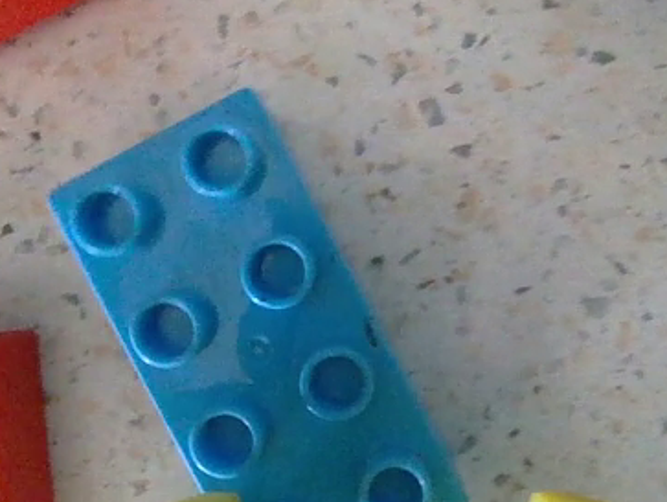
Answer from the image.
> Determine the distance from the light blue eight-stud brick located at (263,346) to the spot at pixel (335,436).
16 mm
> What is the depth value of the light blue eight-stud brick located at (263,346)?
98 mm
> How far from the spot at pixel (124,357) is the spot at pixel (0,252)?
26 mm
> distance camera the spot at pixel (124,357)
116 mm
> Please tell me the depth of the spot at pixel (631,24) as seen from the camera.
111 mm
